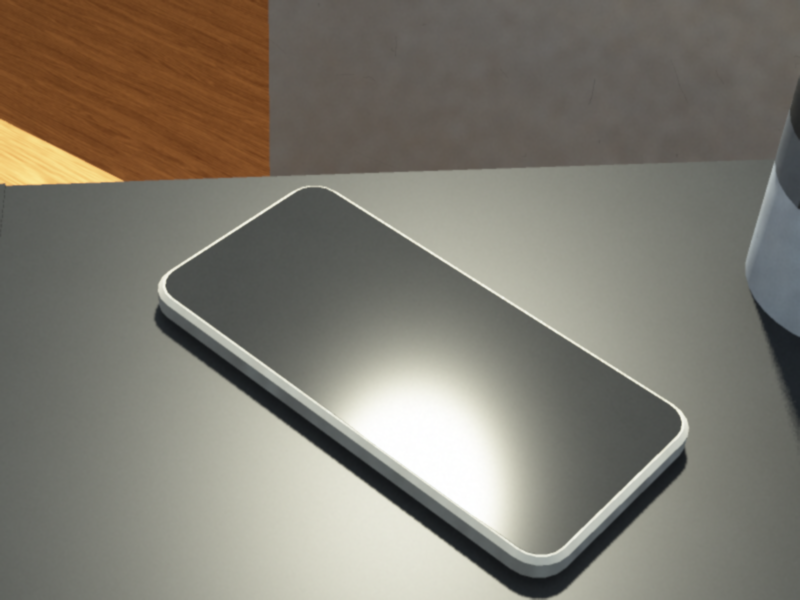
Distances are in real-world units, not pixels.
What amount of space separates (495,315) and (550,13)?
0.763m

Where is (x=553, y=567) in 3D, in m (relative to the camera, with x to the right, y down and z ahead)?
(0.037, 0.065, 0.365)

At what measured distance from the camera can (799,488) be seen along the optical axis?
393 millimetres

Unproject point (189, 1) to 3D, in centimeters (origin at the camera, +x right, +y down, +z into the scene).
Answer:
(-34.6, -49.1, 247.3)

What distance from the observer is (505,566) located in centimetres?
37.0

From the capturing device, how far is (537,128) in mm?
1220

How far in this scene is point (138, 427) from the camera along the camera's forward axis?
1.299 feet

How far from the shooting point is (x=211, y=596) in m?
0.359

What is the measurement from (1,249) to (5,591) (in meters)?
0.122

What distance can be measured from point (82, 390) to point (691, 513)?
16.4 centimetres

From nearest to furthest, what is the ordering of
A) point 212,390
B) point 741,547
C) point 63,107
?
point 741,547, point 212,390, point 63,107

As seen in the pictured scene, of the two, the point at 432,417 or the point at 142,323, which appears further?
the point at 142,323

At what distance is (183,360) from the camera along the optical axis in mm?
414

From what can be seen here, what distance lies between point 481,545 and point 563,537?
0.020 metres

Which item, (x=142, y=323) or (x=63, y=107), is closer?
(x=142, y=323)

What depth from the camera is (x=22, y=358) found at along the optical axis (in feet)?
1.350

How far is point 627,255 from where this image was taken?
0.455 meters

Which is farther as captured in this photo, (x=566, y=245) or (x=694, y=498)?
(x=566, y=245)

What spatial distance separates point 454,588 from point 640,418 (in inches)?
2.80

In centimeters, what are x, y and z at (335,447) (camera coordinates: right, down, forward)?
(-1.7, 3.9, 39.5)

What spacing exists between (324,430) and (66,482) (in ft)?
0.221

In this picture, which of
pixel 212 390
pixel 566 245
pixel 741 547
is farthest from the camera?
pixel 566 245

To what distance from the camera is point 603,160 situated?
1.201 m
